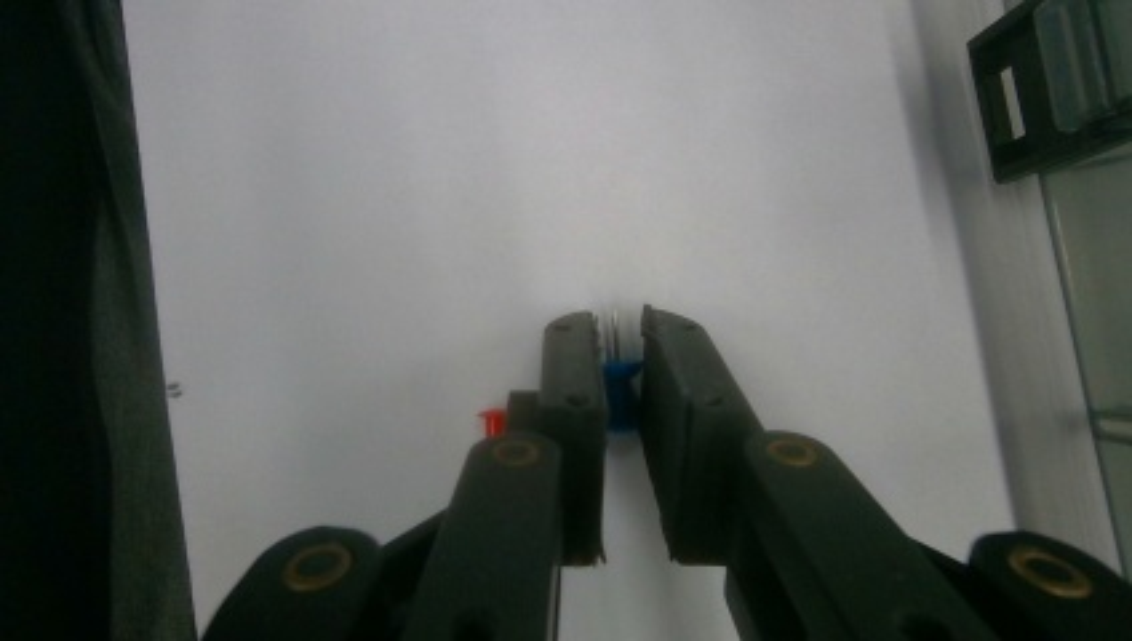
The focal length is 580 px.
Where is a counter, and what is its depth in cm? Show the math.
Location: (401, 201)
Endpoints: (161, 312), (1051, 255)
Size in pixels = sqrt((1051 - 161)**2 + (312 - 255)**2) = 892 px
True size ~ 17.5 cm
Distance = focal length * true size / size in pixels = 580 * 17.5 / 892 = 11.4 cm
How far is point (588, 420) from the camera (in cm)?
7.0
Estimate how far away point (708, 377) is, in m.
0.07
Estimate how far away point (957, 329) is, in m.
0.11
